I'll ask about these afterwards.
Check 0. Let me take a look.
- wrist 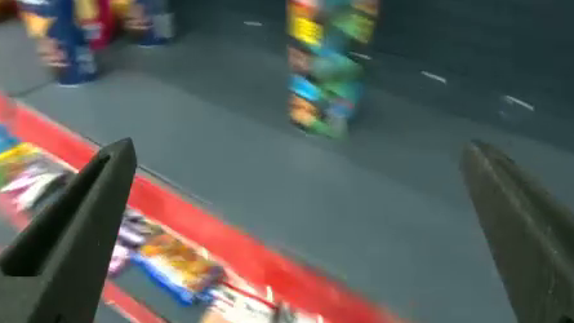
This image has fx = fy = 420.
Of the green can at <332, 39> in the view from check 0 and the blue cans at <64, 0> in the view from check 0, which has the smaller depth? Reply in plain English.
Weighing the green can at <332, 39> in the view from check 0 against the blue cans at <64, 0> in the view from check 0 for camera distance, the nearer is the green can.
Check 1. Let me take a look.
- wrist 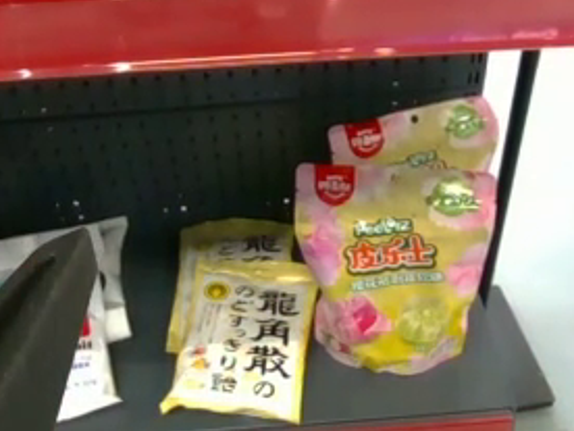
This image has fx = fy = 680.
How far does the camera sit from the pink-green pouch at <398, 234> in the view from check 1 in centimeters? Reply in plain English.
The distance from the camera to the pink-green pouch at <398, 234> in the view from check 1 is 59.6 cm.
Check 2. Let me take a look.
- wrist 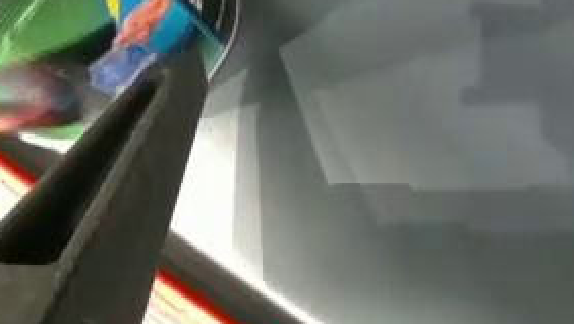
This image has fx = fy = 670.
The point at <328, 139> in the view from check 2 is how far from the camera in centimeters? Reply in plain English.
The scene depth at the point at <328, 139> in the view from check 2 is 15.6 cm.
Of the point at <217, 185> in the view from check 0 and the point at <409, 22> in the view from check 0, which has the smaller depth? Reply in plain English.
Of the point at <217, 185> in the view from check 0 and the point at <409, 22> in the view from check 0, the lower depth value goes to the point at <217, 185> in the view from check 0.
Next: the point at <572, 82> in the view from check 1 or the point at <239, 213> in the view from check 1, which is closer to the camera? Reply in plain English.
From the camera's viewpoint, the closer of the point at <572, 82> in the view from check 1 and the point at <239, 213> in the view from check 1 is the point at <239, 213> in the view from check 1.
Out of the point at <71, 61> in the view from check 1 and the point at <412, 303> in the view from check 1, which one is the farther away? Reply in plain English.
Comparing the point at <71, 61> in the view from check 1 with the point at <412, 303> in the view from check 1, the object at greater depth is the point at <412, 303> in the view from check 1.
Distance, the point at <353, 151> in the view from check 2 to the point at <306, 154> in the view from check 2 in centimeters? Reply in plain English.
In the real scene, the point at <353, 151> in the view from check 2 and the point at <306, 154> in the view from check 2 are separated by 1.1 cm, point to point.
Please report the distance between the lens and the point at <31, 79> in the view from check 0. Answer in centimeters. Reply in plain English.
The scene depth at the point at <31, 79> in the view from check 0 is 57.9 cm.
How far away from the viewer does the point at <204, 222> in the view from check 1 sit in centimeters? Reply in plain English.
The estimated depth of the point at <204, 222> in the view from check 1 from the camera is 83.1 cm.
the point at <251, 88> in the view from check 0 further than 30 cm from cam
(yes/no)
Yes.
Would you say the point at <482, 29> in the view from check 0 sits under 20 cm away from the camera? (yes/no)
No.
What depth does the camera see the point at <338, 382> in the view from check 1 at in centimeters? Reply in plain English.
From where the picture was taken, the point at <338, 382> in the view from check 1 is about 65.6 cm away.
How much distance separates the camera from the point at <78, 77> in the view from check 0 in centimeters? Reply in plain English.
The point at <78, 77> in the view from check 0 appears at a camera distance of 54.9 cm.
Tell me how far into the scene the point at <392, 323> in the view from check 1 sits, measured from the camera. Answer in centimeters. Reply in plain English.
In camera coordinates, the point at <392, 323> in the view from check 1 has a depth of 63.1 cm.
